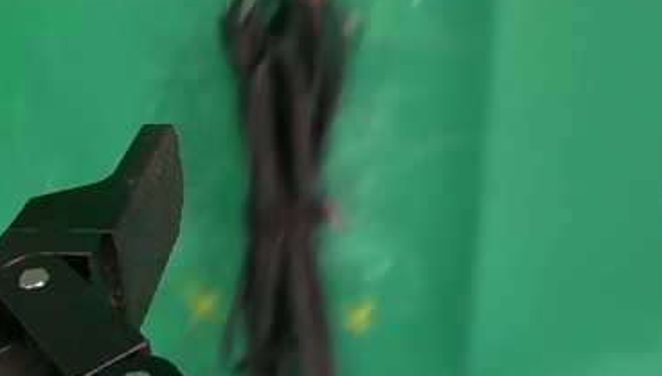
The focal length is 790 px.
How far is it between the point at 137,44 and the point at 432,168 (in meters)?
0.122

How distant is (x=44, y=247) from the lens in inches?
4.66

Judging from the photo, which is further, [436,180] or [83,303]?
[436,180]

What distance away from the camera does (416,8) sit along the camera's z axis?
28.5 centimetres

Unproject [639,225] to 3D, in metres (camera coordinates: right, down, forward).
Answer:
(0.118, 0.014, 0.294)

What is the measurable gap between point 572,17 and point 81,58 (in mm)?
187

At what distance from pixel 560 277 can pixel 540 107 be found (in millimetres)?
67

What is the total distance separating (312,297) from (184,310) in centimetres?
5.2

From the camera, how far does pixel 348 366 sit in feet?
1.055

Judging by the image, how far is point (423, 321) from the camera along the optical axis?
0.313 meters

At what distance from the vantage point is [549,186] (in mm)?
294

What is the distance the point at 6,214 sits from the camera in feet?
1.048

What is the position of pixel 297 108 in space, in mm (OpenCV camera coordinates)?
(-12, -30, 294)

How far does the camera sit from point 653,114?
0.285m

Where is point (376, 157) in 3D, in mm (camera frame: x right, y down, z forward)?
(18, -12, 299)

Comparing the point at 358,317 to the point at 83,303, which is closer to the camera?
the point at 83,303

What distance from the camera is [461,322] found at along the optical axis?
0.312 metres

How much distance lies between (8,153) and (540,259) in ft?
0.692

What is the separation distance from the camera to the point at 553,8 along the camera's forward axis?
28.0cm

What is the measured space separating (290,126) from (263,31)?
37 mm
